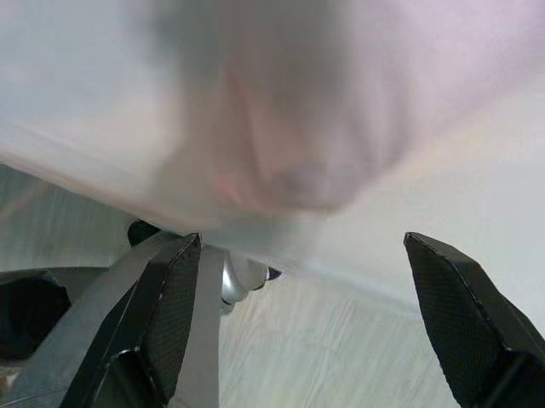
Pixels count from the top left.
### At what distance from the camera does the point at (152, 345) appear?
approx. 2.8 in

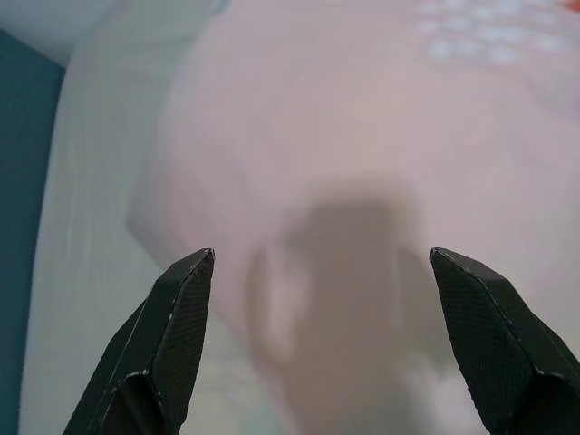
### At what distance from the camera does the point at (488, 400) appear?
approx. 3.2 in

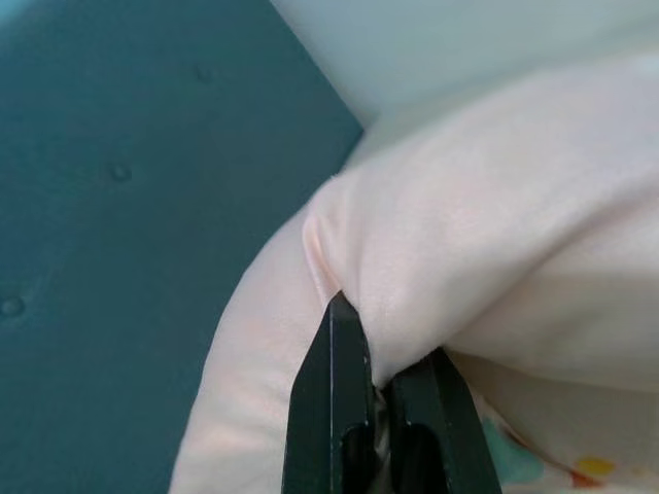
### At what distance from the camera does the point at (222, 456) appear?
approx. 4.7 in

